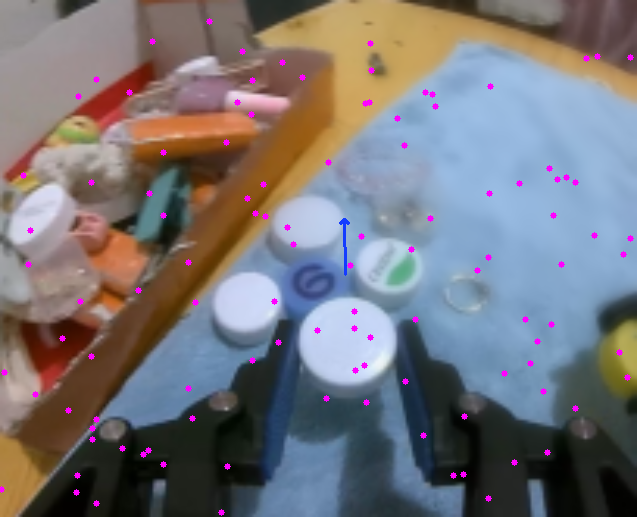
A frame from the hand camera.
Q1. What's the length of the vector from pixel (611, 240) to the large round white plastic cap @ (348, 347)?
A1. Approx. 18.5 cm

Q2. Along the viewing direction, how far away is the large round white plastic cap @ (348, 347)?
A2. Approx. 11.1 cm

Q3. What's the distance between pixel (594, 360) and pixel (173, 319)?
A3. Approx. 20.4 cm

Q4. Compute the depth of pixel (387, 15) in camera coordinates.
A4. Approx. 43.6 cm

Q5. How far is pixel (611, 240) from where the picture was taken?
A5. Approx. 17.9 cm

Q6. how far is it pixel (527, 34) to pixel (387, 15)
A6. Approx. 20.5 cm

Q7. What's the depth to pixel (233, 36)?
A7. Approx. 25.2 cm

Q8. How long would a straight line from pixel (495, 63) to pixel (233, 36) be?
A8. Approx. 25.7 cm

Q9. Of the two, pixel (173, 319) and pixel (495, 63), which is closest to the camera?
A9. Pixel (173, 319)

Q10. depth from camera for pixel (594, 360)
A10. Approx. 14.0 cm

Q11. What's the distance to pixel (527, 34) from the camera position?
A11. Approx. 40.5 cm

